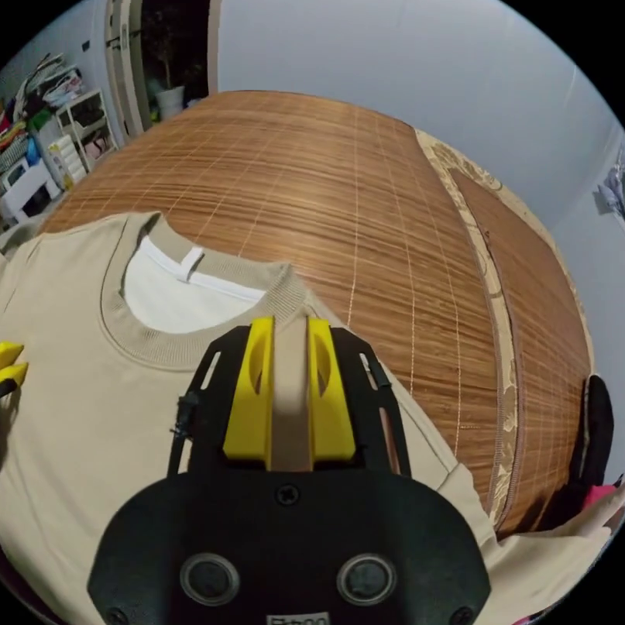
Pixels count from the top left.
**Question:** From where this photo was taken, how far away is the surface at <426, 306>? Use centimetres. Round it.
**Answer:** 23

**Question:** What is the true 3D distance from the surface at <136, 204> to the surface at <480, 350>? Use centimetres. Round it.
**Answer:** 50

**Question:** How long would a straight line from the surface at <452, 429> to the surface at <403, 287> be? Use centimetres. Round it.
**Answer:** 16

**Question:** Who's closer to the camera, the surface at <403, 287> or the surface at <452, 429>?
**Answer:** surface at <452, 429>

**Question:** Estimate the camera's range to the surface at <136, 204>. Use centimetres. Round it.
**Answer:** 23

**Question:** Which is at a greater distance from the camera, the surface at <175, 288> or the surface at <392, 239>?
**Answer:** surface at <392, 239>

**Question:** Does the surface at <480, 350> fall at a range of less than 42cm from the camera?
**Answer:** Yes

